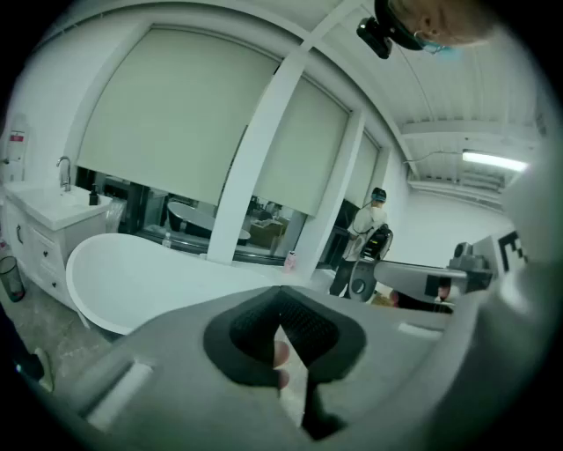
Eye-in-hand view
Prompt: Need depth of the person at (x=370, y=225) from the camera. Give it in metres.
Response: 1.22m

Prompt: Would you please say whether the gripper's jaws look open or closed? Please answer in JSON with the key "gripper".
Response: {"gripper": "open"}

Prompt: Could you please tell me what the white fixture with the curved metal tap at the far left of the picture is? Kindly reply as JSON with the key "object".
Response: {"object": "sink"}

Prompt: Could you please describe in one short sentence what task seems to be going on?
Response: People wearing head-mounted gear seem to be using hand-held grippers in a bathroom-like room, though the exact task isn't clear.

